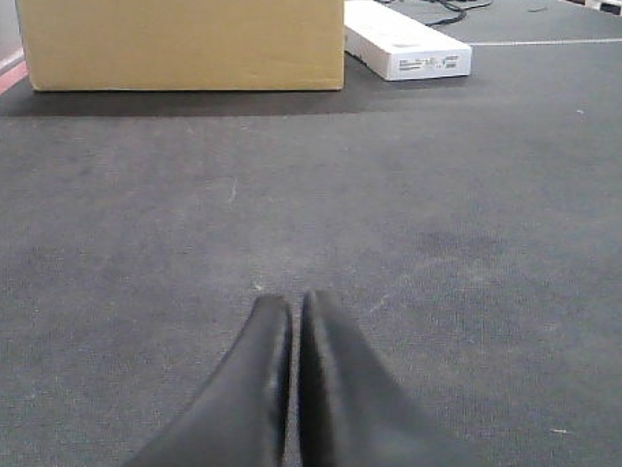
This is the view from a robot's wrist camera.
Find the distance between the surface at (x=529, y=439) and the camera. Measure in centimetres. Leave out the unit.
35.3
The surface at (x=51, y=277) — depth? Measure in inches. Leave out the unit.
19.3
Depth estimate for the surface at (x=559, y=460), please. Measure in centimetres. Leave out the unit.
33.9
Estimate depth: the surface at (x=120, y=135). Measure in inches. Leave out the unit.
30.8
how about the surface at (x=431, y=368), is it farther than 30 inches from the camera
nope
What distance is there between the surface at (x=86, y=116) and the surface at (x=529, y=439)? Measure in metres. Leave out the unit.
0.685
